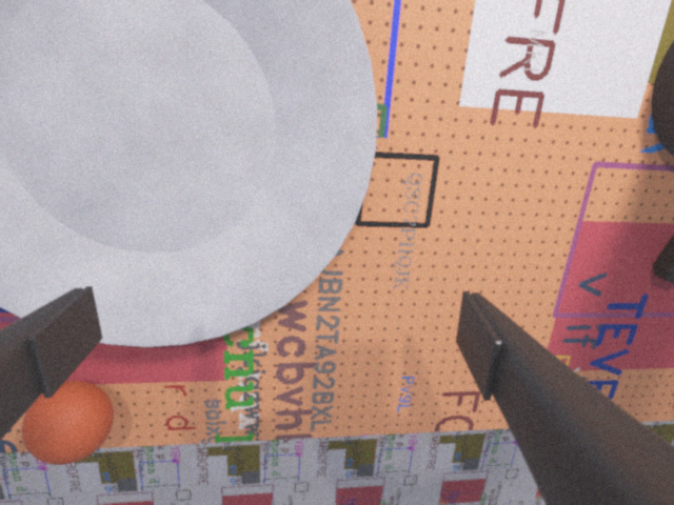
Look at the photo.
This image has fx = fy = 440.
1. Less than 100 mm between the lens and the ball at pixel (67, 423)? True or false?
False.
2. the depth at the plate at pixel (179, 157) (millimetres)? Number only.
215
3. Which lies at a shorter distance from the camera: the point at (497, 323) or the point at (51, 286)?
point at (497, 323)
4. distance from camera to the point at (668, 276) (millimetres)? Number only.
270
5. Estimate, in the real 3D scene, the distance from the ball at pixel (67, 423) to the plate at pixel (179, 157). Report lengths in millimetres. Number only.
146
6. What's the distance to the point at (138, 185) from the camera position (millimetres)? Number only.
217
